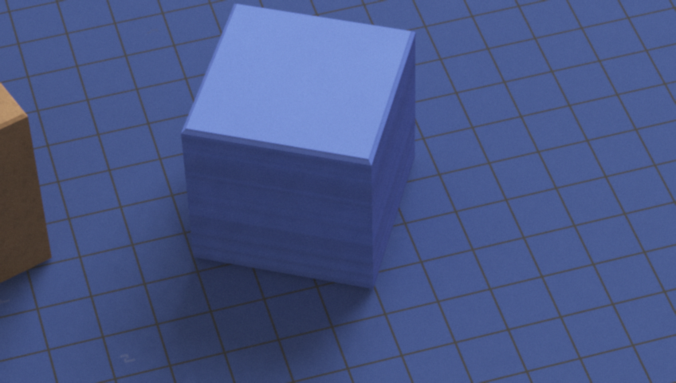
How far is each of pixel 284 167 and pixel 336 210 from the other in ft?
0.060

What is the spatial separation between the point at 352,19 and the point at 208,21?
4.2cm

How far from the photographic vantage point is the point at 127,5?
0.686 metres

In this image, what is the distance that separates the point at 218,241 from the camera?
610mm

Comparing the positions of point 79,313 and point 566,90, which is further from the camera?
point 566,90

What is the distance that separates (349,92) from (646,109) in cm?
10.5

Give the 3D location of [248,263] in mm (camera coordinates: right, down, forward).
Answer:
(-24, 19, 614)

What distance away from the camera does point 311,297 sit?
60.8 cm

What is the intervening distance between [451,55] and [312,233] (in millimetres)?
95

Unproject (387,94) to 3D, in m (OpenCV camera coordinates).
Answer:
(0.012, -0.025, 0.589)

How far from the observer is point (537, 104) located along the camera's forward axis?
655mm

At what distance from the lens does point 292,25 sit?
23.90 inches

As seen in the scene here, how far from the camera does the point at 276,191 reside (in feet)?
1.935

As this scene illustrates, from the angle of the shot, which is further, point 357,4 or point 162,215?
point 357,4

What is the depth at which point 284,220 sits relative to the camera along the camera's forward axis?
23.51 inches

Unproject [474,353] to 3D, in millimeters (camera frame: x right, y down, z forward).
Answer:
(35, 41, 594)

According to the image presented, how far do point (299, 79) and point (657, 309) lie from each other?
0.110 meters

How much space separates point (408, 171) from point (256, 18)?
0.203 ft

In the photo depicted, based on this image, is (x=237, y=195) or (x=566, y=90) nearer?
(x=237, y=195)

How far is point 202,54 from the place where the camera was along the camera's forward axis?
672mm

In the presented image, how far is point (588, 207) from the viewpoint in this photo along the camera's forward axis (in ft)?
2.060
